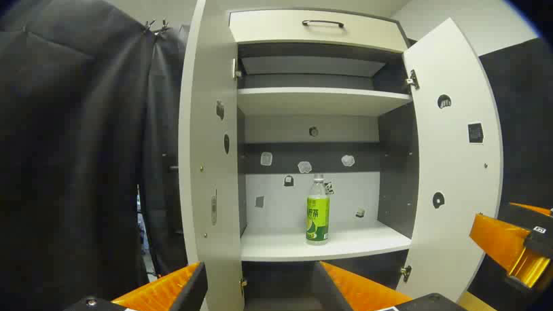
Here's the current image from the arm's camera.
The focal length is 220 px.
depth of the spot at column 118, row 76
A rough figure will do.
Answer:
57 cm
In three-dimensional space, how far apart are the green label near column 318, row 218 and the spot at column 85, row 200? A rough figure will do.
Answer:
65 cm
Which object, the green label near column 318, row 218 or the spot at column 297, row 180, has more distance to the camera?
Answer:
the spot at column 297, row 180
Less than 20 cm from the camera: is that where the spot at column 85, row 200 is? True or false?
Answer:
false
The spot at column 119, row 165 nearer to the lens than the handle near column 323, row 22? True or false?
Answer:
false
